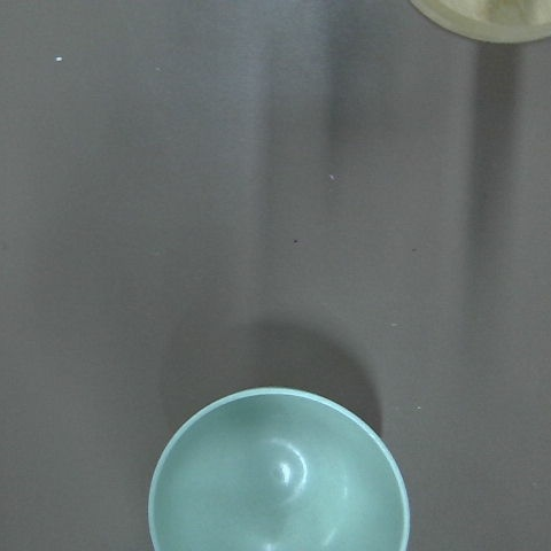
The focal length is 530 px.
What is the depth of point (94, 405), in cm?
33.8
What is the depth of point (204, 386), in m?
0.332
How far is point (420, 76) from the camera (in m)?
0.310
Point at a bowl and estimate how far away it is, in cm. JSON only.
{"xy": [273, 470], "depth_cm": 32.8}
